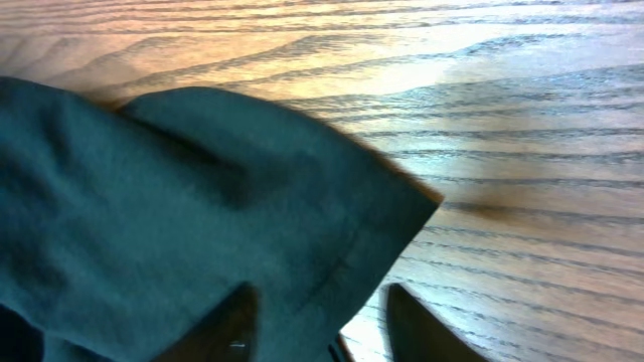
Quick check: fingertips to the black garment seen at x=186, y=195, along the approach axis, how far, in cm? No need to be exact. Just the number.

7

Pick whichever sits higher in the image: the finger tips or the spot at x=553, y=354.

the finger tips

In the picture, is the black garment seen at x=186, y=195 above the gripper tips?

yes

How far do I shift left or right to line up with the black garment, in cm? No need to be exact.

7 to the left

